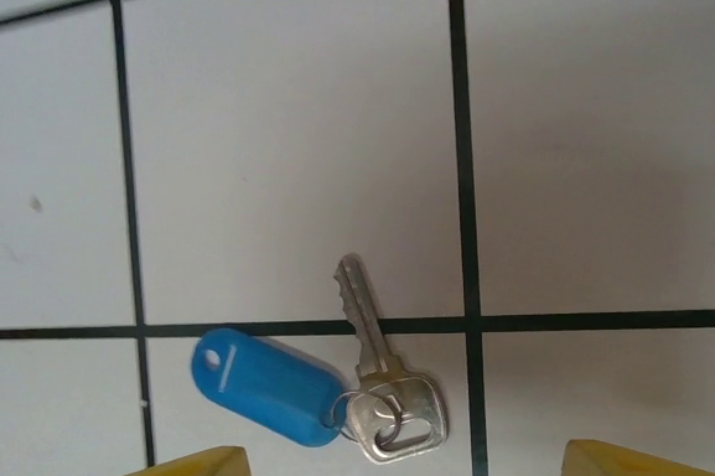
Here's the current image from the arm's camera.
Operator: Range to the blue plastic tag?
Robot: 135 millimeters
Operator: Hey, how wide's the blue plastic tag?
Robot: 21 millimeters
